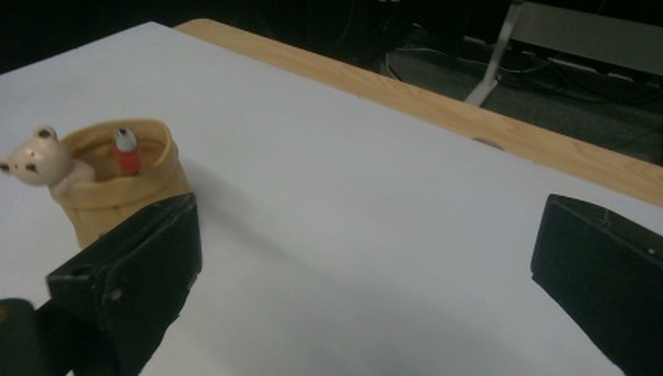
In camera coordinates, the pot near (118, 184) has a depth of 7.8 inches.
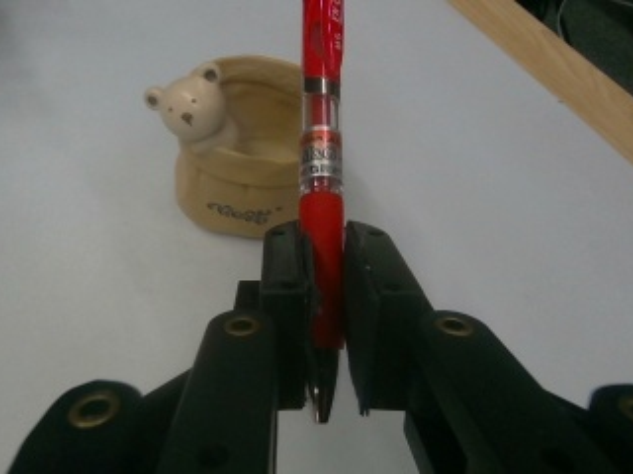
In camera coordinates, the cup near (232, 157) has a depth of 7.4 inches.
